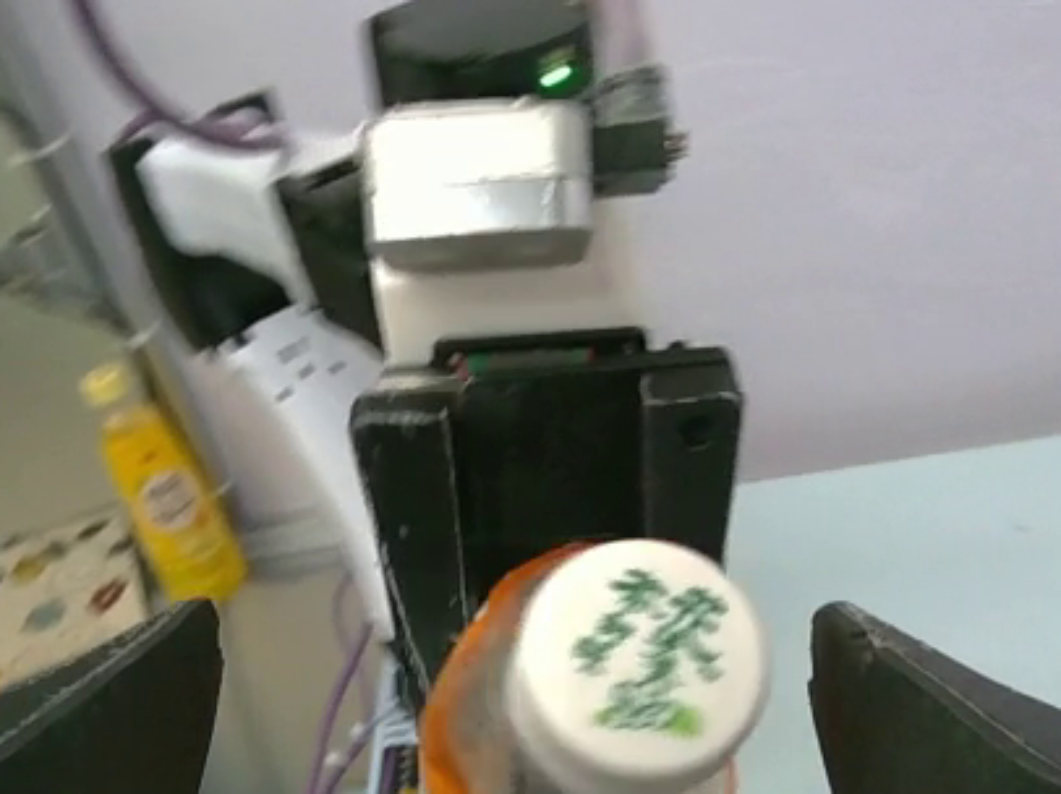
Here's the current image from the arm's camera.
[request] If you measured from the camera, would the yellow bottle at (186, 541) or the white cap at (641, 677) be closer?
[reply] The white cap.
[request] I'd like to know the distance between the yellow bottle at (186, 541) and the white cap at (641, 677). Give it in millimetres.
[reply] 772 millimeters.
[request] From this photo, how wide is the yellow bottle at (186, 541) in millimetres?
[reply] 62 millimeters.
